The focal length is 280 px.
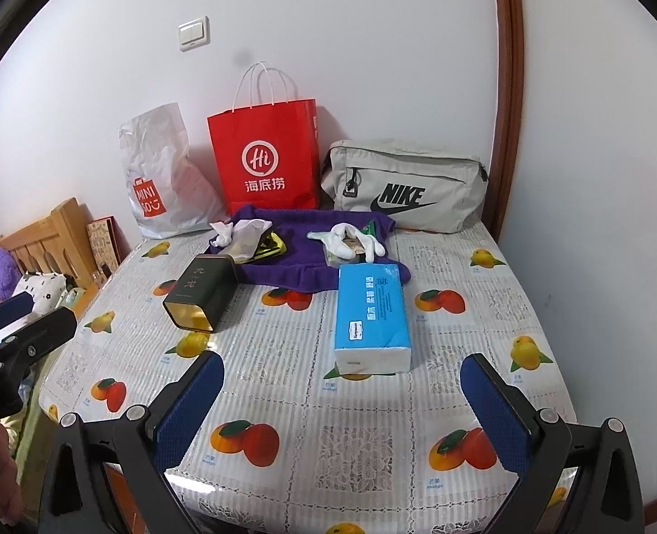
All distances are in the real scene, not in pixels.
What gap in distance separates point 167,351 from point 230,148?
0.446 m

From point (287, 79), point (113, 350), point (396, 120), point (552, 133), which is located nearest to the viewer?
point (113, 350)

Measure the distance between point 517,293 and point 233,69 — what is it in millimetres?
808

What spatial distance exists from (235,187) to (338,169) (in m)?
0.252

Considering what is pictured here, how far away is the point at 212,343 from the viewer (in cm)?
38.1

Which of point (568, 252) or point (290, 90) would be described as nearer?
point (568, 252)

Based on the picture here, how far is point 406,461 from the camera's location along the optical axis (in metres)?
0.233

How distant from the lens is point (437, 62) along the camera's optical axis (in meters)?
0.516

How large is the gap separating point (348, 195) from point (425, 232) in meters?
0.187

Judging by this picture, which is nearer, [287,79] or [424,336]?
[424,336]

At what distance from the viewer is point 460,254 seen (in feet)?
1.684

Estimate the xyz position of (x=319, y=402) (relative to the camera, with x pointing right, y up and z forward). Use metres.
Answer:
(-0.012, -0.158, 0.300)

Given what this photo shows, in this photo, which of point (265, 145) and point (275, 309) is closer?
point (275, 309)

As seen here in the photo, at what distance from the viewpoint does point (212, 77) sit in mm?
558

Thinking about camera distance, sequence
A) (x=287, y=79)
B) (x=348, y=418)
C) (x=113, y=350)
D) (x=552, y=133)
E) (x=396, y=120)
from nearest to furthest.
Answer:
(x=348, y=418)
(x=113, y=350)
(x=552, y=133)
(x=287, y=79)
(x=396, y=120)

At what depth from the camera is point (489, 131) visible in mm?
604

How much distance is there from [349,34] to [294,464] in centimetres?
80.8

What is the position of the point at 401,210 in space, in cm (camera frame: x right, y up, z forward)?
(15.3, 12.1, 57.0)

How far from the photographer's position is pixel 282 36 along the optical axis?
50.0 centimetres

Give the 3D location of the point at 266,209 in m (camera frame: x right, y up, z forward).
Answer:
(-0.149, 0.138, 0.652)

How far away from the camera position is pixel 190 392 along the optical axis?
0.080m

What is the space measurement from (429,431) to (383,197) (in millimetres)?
451

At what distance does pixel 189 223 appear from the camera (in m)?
0.618
